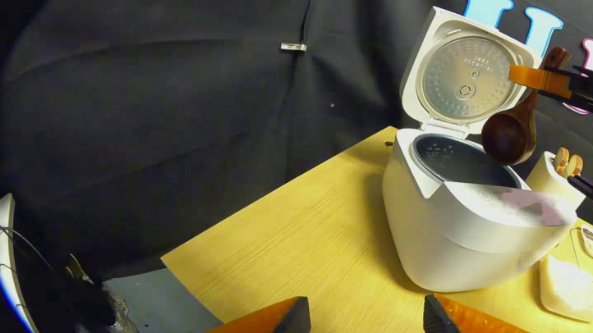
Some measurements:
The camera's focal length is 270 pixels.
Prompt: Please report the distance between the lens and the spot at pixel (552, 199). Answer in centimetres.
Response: Close to 20.9 cm.

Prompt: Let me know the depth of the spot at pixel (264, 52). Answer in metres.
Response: About 0.795 m from the camera.

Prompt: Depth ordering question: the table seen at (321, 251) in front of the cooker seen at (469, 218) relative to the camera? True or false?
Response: false

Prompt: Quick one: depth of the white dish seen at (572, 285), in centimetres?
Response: I'd say 21.0 cm.

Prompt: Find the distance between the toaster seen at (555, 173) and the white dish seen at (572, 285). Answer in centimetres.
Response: Just about 28.3 cm.

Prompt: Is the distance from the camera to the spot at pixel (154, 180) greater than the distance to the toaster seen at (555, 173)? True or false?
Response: true

